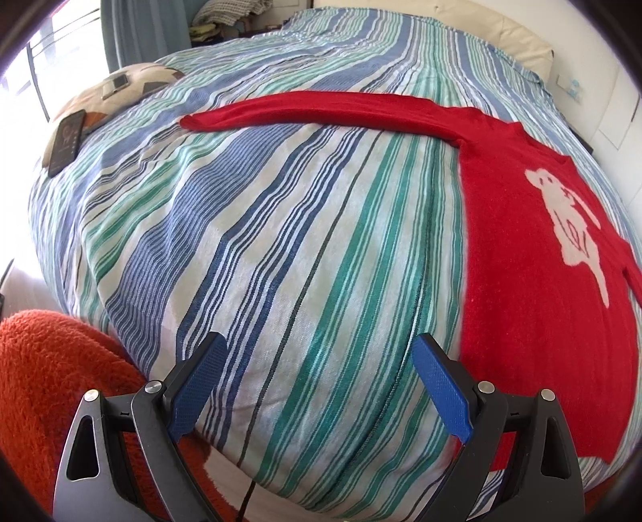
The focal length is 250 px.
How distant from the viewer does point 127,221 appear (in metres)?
0.152

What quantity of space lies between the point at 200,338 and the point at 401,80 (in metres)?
0.495

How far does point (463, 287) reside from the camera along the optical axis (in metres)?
0.135

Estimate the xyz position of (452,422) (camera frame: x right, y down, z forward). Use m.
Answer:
(0.046, 0.053, 0.063)

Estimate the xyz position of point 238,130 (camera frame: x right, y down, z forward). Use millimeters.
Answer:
(-80, -137, 216)

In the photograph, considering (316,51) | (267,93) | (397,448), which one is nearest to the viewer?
(397,448)

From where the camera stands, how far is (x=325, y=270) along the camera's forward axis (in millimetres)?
138

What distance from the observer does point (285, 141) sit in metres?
0.201

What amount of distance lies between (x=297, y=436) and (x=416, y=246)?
5.11 inches

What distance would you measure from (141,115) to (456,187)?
0.453 meters

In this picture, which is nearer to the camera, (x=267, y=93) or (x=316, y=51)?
(x=267, y=93)

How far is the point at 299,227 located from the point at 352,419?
0.114 metres

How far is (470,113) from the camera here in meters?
0.264

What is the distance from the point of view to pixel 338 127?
0.220 m

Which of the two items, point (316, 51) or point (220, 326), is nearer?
point (220, 326)

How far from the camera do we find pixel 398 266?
141 millimetres

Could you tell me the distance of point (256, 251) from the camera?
143 millimetres

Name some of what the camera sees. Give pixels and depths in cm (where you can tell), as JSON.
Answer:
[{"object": "small red sweater", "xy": [517, 257], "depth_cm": 13.8}, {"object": "orange fluffy fabric", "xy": [60, 369]}, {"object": "patterned cushion", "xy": [133, 86]}, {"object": "striped bedspread", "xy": [280, 249], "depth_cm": 14.4}, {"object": "cream headboard", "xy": [517, 36]}]
